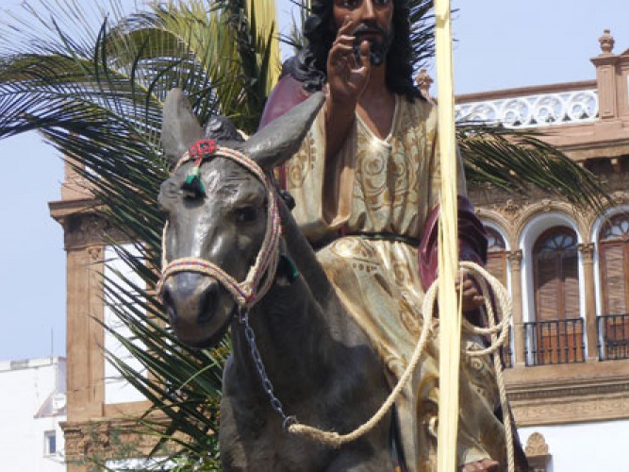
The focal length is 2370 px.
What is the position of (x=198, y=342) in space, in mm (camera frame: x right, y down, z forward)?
(-345, 315, 7057)

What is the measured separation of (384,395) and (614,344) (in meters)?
41.0

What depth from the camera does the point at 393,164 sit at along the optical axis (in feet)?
28.6

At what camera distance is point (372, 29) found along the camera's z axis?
8.65 m

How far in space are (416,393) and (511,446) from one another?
438mm

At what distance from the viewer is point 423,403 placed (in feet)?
27.0

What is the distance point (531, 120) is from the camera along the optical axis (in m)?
47.2

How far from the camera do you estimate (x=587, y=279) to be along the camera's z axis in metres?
48.2

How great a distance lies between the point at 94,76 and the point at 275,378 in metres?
8.12

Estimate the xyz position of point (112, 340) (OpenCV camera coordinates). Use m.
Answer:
(-4.06, 2.09, 47.74)

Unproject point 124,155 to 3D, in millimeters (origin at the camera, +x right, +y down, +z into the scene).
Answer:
(-1214, -516, 15210)

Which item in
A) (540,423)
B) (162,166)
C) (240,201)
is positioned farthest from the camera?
(540,423)

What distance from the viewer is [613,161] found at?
4806 cm

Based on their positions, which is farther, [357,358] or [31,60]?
[31,60]

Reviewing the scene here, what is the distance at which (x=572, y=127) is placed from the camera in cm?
4804

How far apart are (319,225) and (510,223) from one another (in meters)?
41.0

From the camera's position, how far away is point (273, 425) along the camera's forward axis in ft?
25.4

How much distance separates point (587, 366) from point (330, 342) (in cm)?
4072

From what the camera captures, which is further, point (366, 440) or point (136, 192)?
point (136, 192)

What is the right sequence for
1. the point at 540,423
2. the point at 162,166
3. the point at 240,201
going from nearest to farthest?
the point at 240,201
the point at 162,166
the point at 540,423

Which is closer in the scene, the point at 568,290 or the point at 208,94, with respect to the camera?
the point at 208,94

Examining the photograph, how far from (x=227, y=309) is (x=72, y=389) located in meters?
45.0

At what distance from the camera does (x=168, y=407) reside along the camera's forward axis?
15.0 metres
